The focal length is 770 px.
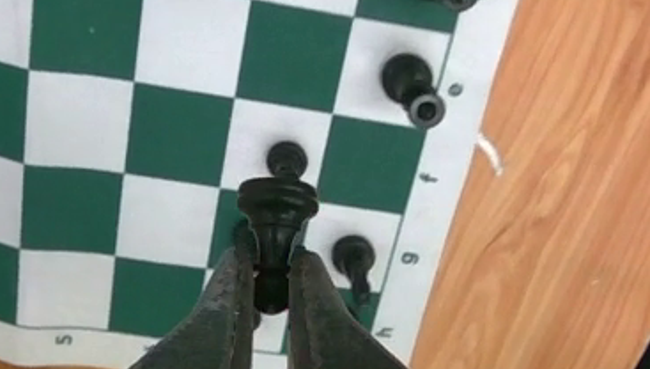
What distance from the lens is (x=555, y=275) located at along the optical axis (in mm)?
331

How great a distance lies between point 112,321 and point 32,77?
10.9 cm

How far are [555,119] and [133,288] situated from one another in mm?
181

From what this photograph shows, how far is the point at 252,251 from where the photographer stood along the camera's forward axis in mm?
137

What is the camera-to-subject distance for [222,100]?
281 mm

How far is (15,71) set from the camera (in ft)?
0.881

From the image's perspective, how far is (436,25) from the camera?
27.8 centimetres

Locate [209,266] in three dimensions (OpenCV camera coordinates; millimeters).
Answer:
(-47, 33, 311)

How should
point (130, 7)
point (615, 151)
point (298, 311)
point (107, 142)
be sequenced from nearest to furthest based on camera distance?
point (298, 311) → point (130, 7) → point (107, 142) → point (615, 151)

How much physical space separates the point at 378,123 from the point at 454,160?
0.034m

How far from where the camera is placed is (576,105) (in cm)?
29.8

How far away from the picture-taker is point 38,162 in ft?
0.933

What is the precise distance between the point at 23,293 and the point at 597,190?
0.777 ft

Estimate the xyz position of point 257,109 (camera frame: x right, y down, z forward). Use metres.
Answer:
(-0.025, -0.028, 0.285)

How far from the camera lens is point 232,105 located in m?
0.283

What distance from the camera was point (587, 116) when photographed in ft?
0.987

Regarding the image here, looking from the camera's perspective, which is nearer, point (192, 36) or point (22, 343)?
point (192, 36)

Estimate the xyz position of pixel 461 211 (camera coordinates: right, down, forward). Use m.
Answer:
(0.054, 0.011, 0.314)

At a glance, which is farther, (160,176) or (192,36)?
(160,176)

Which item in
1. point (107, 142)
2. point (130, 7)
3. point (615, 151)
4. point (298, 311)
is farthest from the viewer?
point (615, 151)

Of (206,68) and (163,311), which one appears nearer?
(206,68)

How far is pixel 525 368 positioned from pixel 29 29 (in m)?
0.253

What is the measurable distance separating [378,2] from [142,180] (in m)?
0.111
